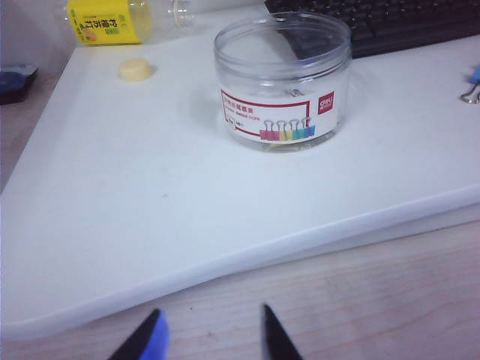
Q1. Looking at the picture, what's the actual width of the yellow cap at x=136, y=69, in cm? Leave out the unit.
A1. 4.0

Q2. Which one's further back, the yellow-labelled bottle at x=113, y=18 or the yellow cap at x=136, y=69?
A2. yellow-labelled bottle

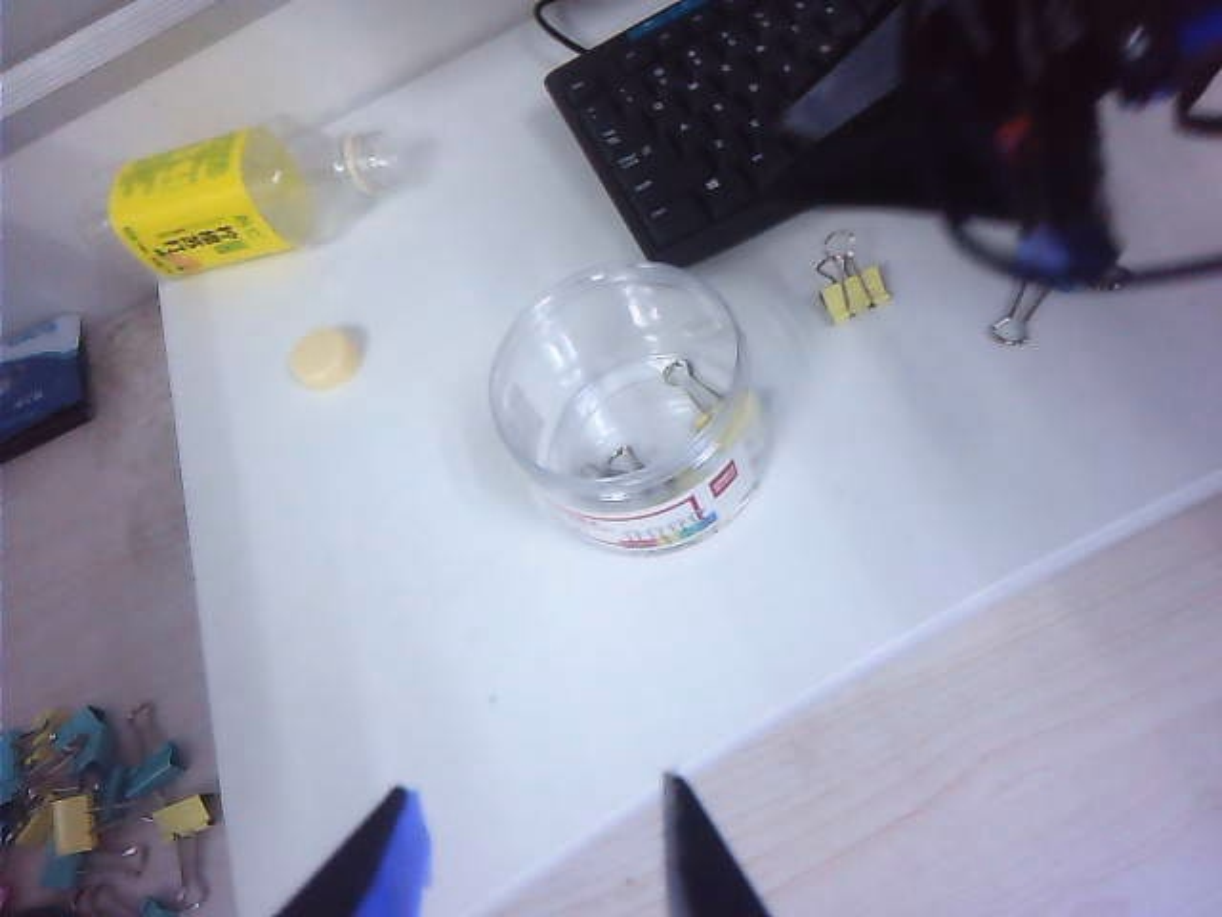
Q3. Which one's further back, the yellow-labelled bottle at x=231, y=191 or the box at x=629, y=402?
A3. yellow-labelled bottle

